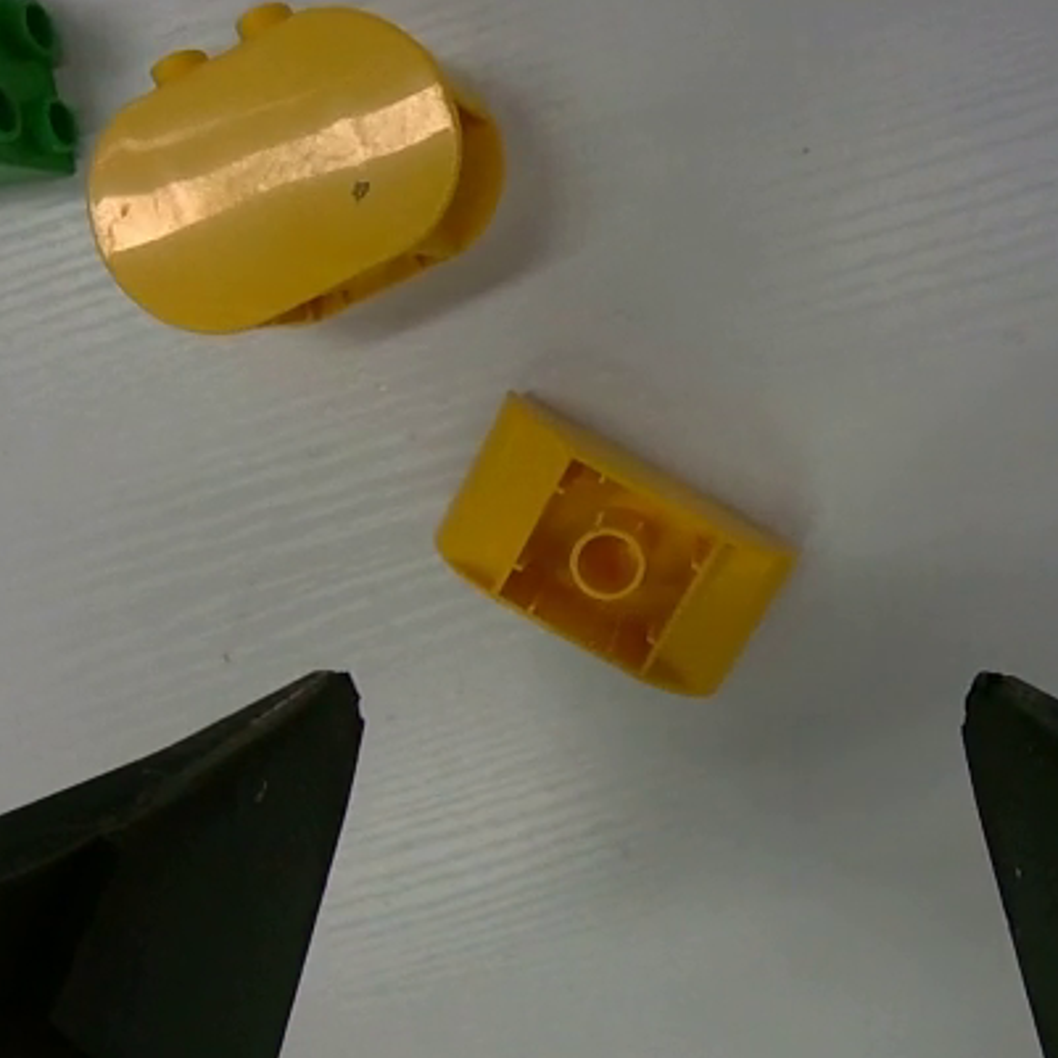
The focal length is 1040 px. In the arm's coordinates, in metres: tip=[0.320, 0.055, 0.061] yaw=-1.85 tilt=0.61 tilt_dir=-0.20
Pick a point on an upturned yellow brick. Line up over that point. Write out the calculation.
Upturned yellow brick: pixel (610, 547)
Spot straight below the gripper: (672, 616)
Offset right in the picture ≈ -0.011 m
Offset up in the picture ≈ 0.012 m
Picture right, in the arm's axes = (cos(yaw), sin(yaw)) = (cos(-1.85), sin(-1.85)) = (-0.276, -0.961)
Picture up, in the arm's axes = (-sin(yaw), cos(yaw)) = (0.961, -0.276)
Move = offset right × picture right + offset up × picture up = -0.011 × (-0.276, -0.961) + 0.012 × (0.961, -0.276) = (0.015, 0.007) m
Goal = tip + move = (0.320, 0.055) + (0.015, 0.007) = (0.335, 0.062) m
Length of the move = √(0.015² + 0.007²) = 0.017 m
Lined up before moving (within 0.02 m)? 0.017 < 0.02, so yes
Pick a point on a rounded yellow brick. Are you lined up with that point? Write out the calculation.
Rounded yellow brick: pixel (283, 164)
Spot straight below the gripper: (672, 616)
Offset right in the picture ≈ -0.058 m
Offset up in the picture ≈ 0.077 m
Picture right, in the arm's axes = (cos(yaw), sin(yaw)) = (cos(-1.85), sin(-1.85)) = (-0.276, -0.961)
Picture up, in the arm's axes = (-sin(yaw), cos(yaw)) = (0.961, -0.276)
Move = offset right × picture right + offset up × picture up = -0.058 × (-0.276, -0.961) + 0.077 × (0.961, -0.276) = (0.090, 0.034) m
Goal = tip + move = (0.320, 0.055) + (0.090, 0.034) = (0.410, 0.089) m
Length of the move = √(0.090² + 0.034²) = 0.096 m
Lined up (within 0.02 m)? 0.096 ≥ 0.02, so no
